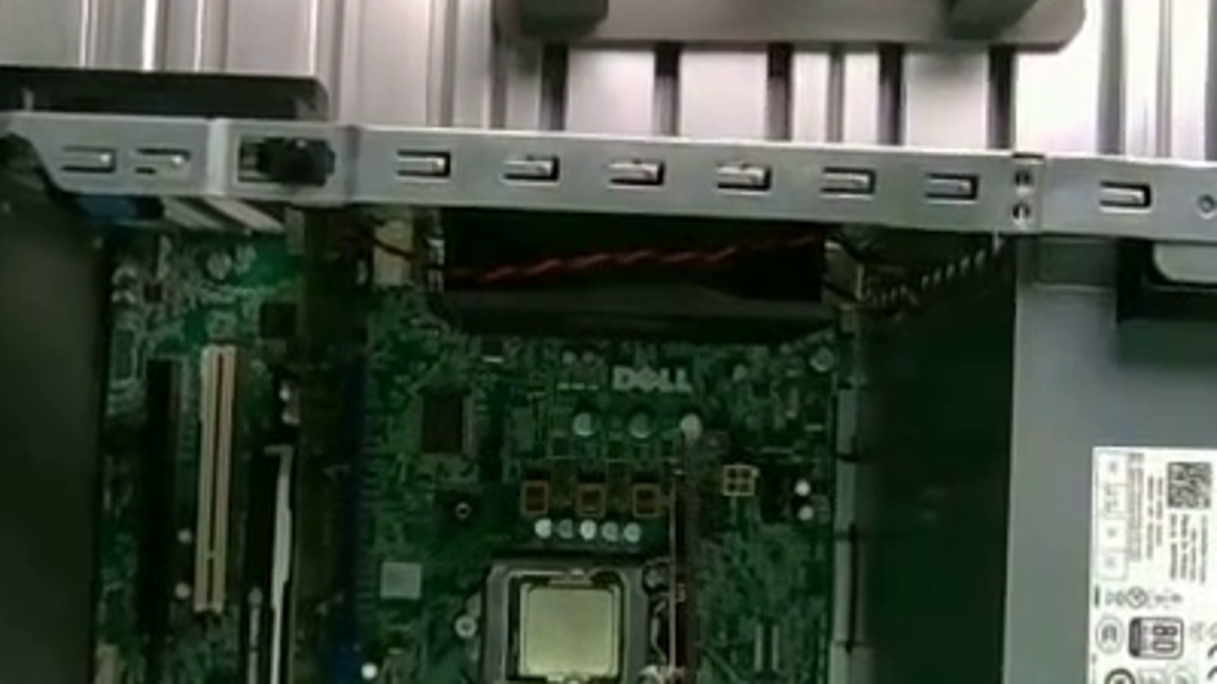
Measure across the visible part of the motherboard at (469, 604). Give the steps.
Actual span ~ 24.2 cm
Opposite edges: (100, 596), (830, 613)
Span in the image = sqrt((830 - 100)**2 + (613 - 596)**2) = 730 px
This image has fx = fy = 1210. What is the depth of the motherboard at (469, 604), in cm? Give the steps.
Depth = focal length * actual span / span in the image = 1210 * 24.2 / 730 = 40.1 cm
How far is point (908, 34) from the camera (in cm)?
42.1
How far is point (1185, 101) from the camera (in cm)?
43.0
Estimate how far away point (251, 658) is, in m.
0.328
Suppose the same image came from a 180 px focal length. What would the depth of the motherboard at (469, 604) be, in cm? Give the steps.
Depth = focal length * actual span / span in the image = 180 * 24.2 / 730 = 6.0 cm
